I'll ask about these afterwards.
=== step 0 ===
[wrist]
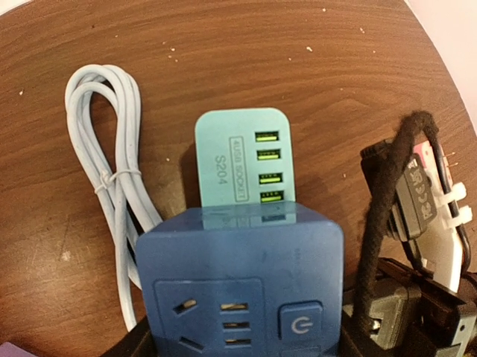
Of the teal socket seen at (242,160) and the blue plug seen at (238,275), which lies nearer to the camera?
Of the two, the teal socket seen at (242,160) and the blue plug seen at (238,275), the one nearest the camera is the blue plug.
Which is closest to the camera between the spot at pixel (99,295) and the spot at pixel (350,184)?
When the spot at pixel (99,295) and the spot at pixel (350,184) are compared by distance to the camera, the closer is the spot at pixel (99,295).
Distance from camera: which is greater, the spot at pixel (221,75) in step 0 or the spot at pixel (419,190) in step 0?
Ranking the spot at pixel (221,75) in step 0 and the spot at pixel (419,190) in step 0 by depth, the farther comes out as the spot at pixel (221,75) in step 0.
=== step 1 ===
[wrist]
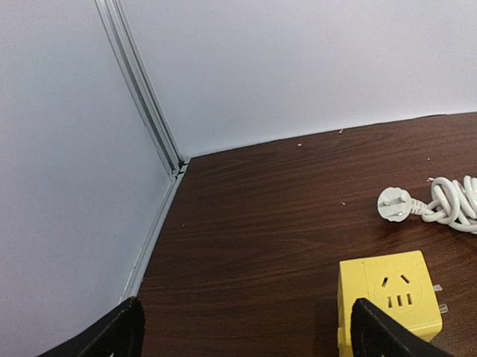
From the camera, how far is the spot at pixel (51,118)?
The range from the camera to the spot at pixel (51,118) is 22.3 centimetres.
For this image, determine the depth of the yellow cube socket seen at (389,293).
Looking through the camera, the yellow cube socket seen at (389,293) is about 12.4 centimetres away.
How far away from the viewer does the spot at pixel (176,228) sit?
Looking through the camera, the spot at pixel (176,228) is about 31.7 centimetres away.
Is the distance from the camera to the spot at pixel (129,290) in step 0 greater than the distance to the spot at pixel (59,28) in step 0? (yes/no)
No
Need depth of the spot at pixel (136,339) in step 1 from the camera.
The camera is separated from the spot at pixel (136,339) in step 1 by 8.4 centimetres.
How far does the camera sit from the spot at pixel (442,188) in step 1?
The spot at pixel (442,188) in step 1 lies at roughly 20.1 centimetres from the camera.
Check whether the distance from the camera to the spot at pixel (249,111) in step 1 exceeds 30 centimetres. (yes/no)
Yes
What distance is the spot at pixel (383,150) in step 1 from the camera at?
From the lens, the spot at pixel (383,150) in step 1 is about 33.6 centimetres away.
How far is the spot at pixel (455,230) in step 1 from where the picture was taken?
The camera is separated from the spot at pixel (455,230) in step 1 by 19.4 centimetres.
